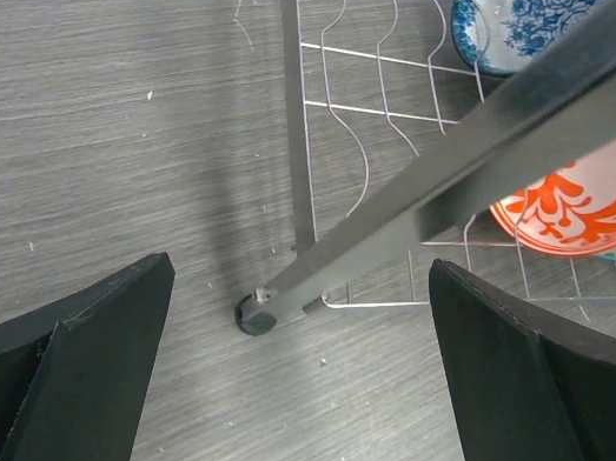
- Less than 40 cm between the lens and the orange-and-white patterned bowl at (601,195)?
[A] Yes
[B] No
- A
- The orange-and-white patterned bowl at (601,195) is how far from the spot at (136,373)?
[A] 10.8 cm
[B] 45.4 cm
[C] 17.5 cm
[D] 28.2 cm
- D
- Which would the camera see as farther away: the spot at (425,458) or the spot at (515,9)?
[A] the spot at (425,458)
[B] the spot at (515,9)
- B
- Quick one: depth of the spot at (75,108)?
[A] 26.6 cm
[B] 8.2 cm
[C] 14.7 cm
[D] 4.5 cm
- A
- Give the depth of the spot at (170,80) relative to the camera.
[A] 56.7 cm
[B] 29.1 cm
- B
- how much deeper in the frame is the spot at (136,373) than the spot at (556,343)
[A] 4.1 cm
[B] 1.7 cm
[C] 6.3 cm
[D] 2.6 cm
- A
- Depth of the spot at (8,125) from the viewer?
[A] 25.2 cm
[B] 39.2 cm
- A
